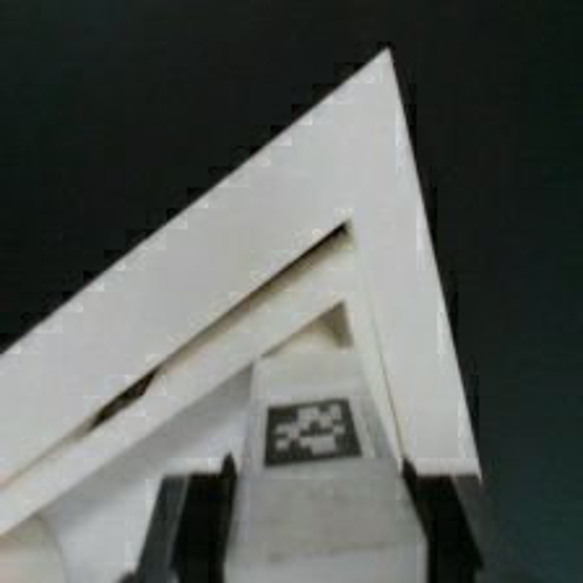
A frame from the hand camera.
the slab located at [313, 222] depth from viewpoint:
0.116 metres
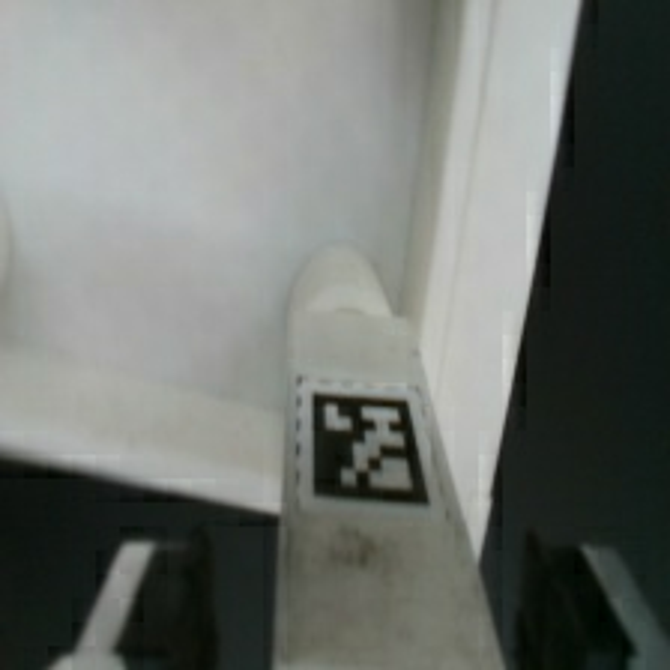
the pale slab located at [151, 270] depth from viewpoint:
0.144 metres
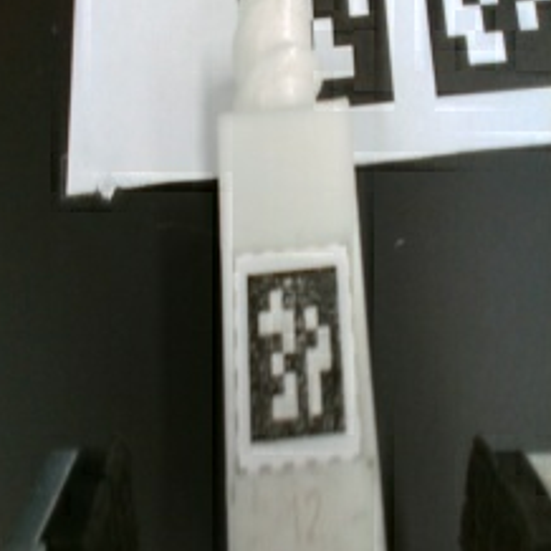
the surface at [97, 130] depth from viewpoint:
0.122 metres
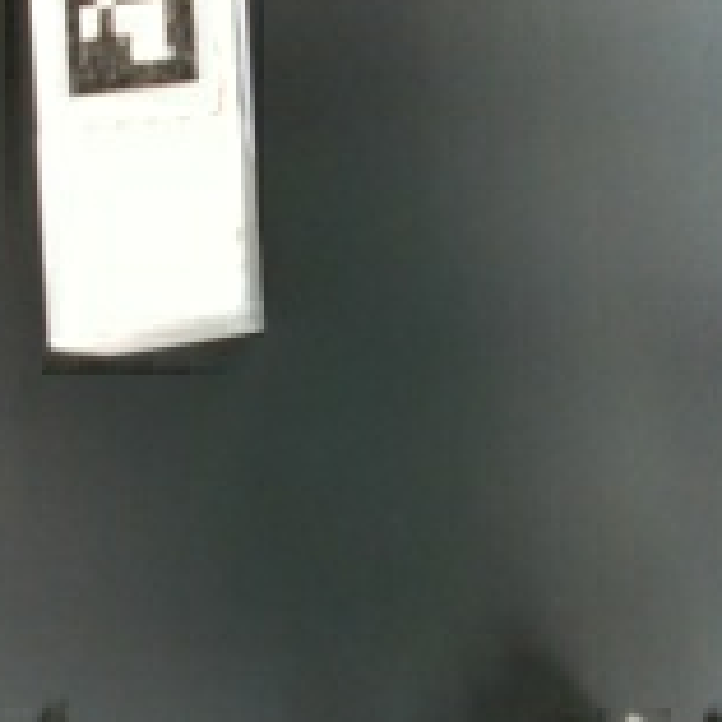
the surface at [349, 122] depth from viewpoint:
0.141 metres
